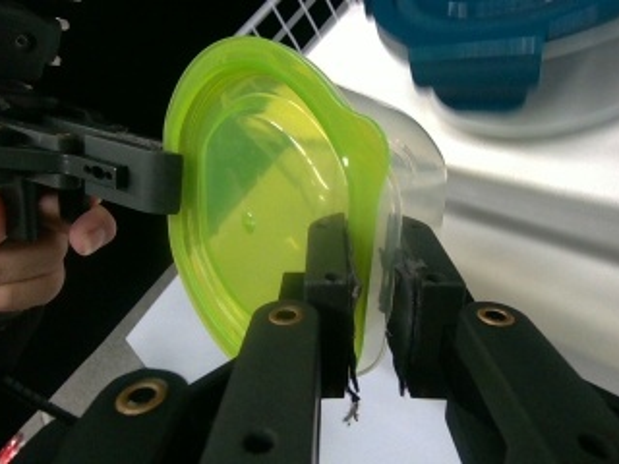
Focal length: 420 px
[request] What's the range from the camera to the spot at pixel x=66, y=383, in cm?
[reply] Measured from the camera, the spot at pixel x=66, y=383 is 145.9 cm away.
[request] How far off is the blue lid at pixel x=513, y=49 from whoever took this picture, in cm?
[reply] The distance between the lens and the blue lid at pixel x=513, y=49 is 13.8 cm.
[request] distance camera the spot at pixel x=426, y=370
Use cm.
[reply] In this image, the depth of the spot at pixel x=426, y=370 is roughly 7.7 cm.
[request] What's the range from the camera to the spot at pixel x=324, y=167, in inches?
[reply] The spot at pixel x=324, y=167 sits 4.1 in from the camera.
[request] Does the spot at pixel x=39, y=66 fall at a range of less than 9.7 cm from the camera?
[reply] No.
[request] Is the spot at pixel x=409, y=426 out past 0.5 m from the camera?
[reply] No.
